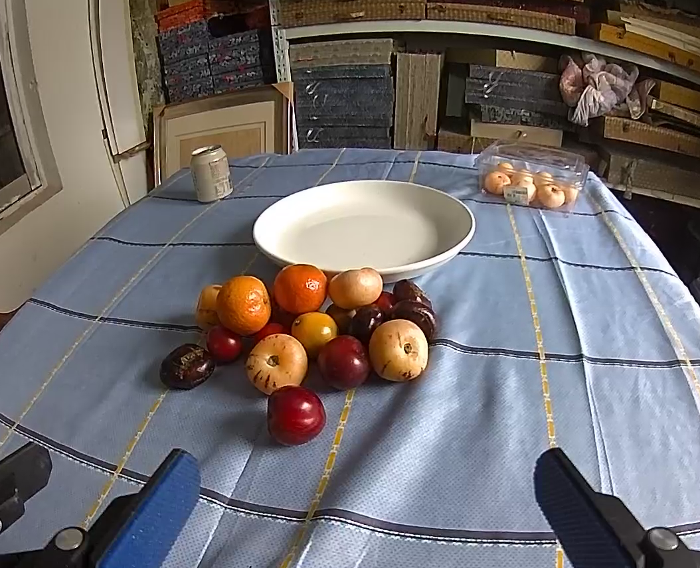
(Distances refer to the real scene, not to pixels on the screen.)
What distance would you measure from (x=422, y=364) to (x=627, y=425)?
0.566ft

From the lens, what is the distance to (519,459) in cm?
23.8

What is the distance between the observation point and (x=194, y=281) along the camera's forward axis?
459mm

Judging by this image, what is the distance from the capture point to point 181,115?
153.7 cm

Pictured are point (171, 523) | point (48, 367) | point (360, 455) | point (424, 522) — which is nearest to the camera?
point (171, 523)

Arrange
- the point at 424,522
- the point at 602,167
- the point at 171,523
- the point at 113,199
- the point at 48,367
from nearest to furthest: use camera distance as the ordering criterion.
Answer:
the point at 171,523, the point at 424,522, the point at 48,367, the point at 602,167, the point at 113,199

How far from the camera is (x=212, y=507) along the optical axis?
222 mm

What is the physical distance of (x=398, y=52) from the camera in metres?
1.379

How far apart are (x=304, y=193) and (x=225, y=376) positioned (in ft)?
1.026

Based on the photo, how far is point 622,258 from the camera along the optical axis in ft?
1.450

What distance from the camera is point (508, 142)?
2.030 feet

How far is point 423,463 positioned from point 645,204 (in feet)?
5.115

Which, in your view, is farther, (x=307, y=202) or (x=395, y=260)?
(x=307, y=202)

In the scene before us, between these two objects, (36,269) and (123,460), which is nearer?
(123,460)

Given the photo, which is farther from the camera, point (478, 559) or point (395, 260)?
point (395, 260)

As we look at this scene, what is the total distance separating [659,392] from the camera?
0.264m

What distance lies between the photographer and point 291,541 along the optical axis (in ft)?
0.654

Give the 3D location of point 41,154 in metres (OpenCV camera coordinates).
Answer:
(-1.163, -0.539, 1.167)

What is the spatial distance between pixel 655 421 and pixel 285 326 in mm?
319

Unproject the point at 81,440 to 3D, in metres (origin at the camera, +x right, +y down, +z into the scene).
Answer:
(-0.229, 0.122, 0.270)

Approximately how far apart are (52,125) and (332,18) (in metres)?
1.095

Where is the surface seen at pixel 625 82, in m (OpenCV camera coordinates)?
(0.957, -0.766, 1.086)

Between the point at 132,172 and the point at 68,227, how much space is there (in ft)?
1.366
